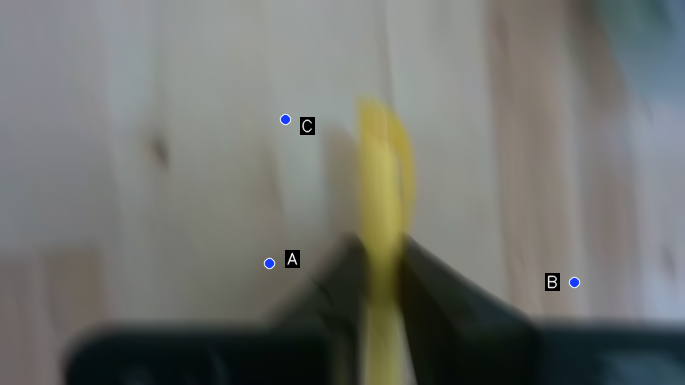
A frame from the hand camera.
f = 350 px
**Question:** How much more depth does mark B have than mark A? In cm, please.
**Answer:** 4.0

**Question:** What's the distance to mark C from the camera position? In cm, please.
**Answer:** 11.3

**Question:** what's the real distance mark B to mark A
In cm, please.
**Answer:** 13.2

